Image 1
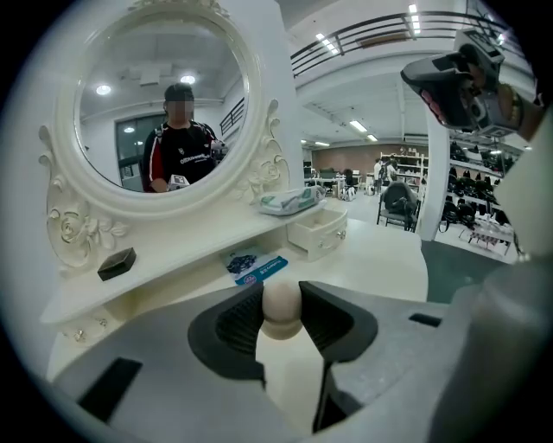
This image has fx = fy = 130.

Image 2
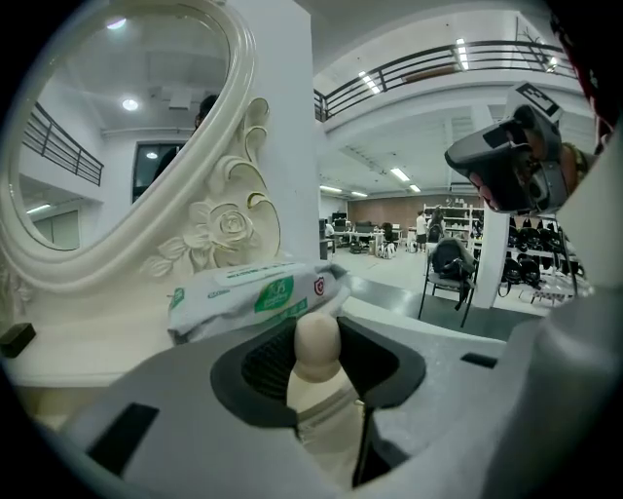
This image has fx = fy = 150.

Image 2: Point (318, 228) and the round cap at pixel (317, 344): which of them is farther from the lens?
Point (318, 228)

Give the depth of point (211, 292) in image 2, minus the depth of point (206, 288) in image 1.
-13 cm

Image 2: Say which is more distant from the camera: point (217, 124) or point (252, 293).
Point (217, 124)

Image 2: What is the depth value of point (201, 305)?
8 cm

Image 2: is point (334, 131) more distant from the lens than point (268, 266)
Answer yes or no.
Yes

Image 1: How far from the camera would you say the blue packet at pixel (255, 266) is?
27 cm

